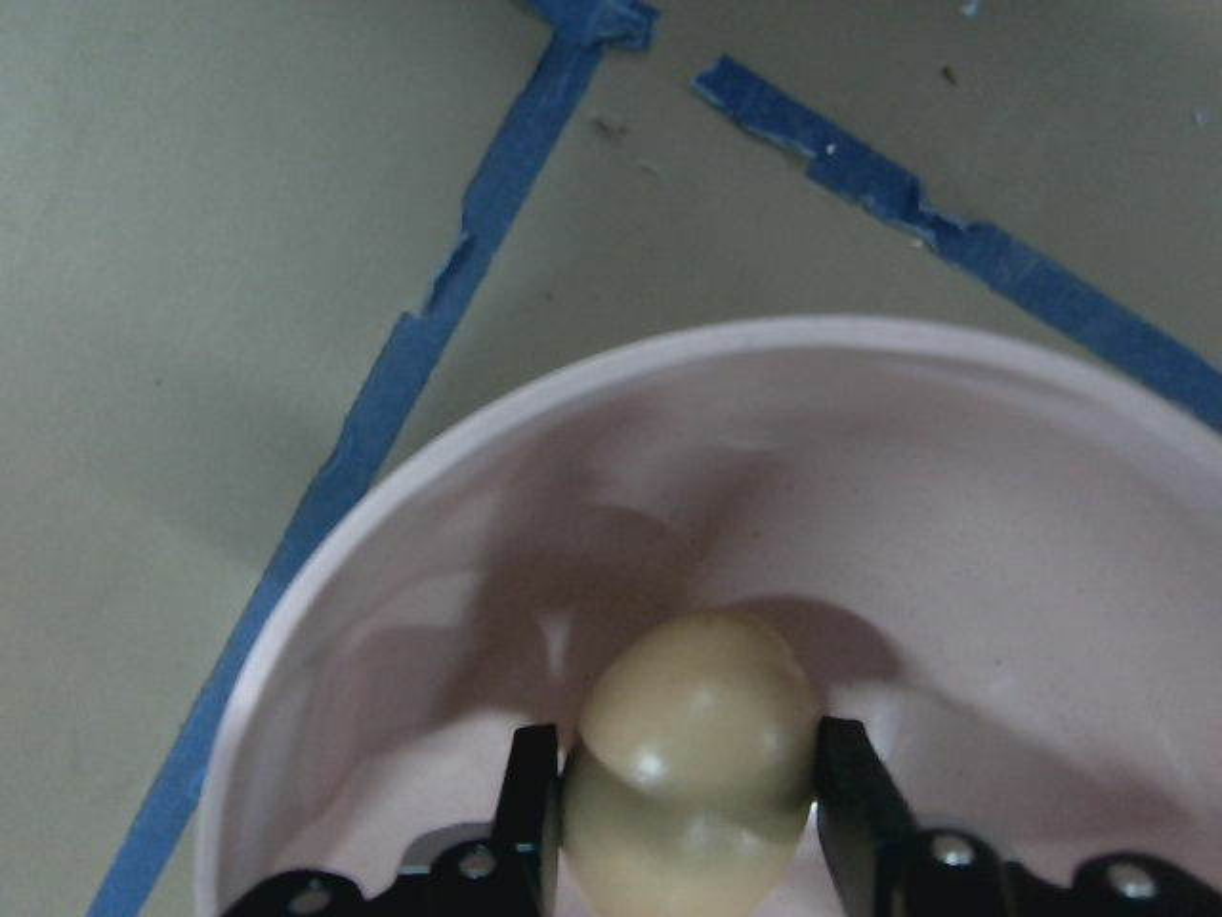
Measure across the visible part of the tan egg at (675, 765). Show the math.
Actual size ≈ 4.0 cm
Edges: (569, 753), (809, 782)
Size in pixels = sqrt((809 - 569)^2 + (782 - 753)^2) = 242 px
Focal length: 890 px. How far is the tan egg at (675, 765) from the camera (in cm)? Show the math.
Distance = focal length * actual size / size in pixels = 890 * 4.0 / 242 = 14.7 cm
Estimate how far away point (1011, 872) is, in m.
0.114
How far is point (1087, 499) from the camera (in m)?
0.127
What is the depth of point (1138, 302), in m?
0.162
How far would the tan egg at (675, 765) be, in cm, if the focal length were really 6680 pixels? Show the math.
Distance = focal length * actual size / size in pixels = 6680 * 4.0 / 242 = 110.4 cm
